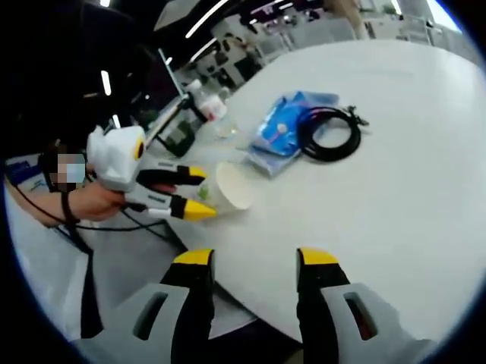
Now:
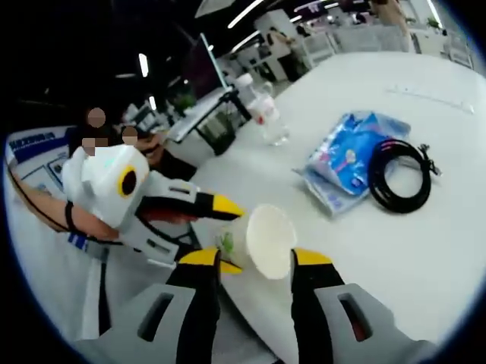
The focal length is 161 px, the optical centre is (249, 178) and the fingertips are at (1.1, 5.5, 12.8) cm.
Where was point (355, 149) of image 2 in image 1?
[285, 122]
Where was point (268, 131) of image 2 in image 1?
[219, 126]
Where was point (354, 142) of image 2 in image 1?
[283, 117]
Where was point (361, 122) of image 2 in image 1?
[289, 101]
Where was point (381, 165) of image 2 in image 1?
[309, 129]
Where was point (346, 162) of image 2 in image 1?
[279, 133]
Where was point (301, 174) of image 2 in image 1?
[244, 150]
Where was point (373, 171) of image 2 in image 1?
[302, 135]
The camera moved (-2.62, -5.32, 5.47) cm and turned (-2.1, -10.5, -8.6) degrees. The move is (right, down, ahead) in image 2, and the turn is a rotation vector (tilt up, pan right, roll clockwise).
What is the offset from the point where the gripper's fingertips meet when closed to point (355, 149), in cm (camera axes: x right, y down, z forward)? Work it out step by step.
In image 1: (285, 122)
Lens distortion: noticeable, but triangulation still works here
Corrected for the turn = (285, 122) rotated by (2.1, 10.5, 8.6) degrees = (328, 120)
Disparity in y = 120 - 149 = -29 px
Pixels from centre = 120 - 178 = -58 px
Depth = (focal length * move down - pixels from centre * move ahead) / disparity = (161 * (-5.32) - (-58) * 5.47) / (-29) = (-856.52 - (-317.26)) / (-29) = -539.26 / (-29) = 18.6 cm
Right of the camera: about 14.5 cm
Down from the camera: about -4.1 cm
Offset = (right, down, depth) - fingertips = (14.5, -4.1, 18.6) - (1.1, 5.5, 12.8) = (13.4, -9.6, 5.8) cm
Would closing now pinch that exact spot? no
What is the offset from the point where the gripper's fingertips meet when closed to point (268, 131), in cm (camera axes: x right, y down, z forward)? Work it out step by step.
In image 1: (219, 126)
Lens distortion: too large to triangulate
Depth: about 34.0 cm
Right of the camera: about 4.0 cm
Down from the camera: about -10.3 cm
Offset = (right, down, depth) - fingertips = (4.0, -10.3, 34.0) - (1.1, 5.5, 12.8) = (2.9, -15.8, 21.2) cm
Would closing now pinch that exact spot? no
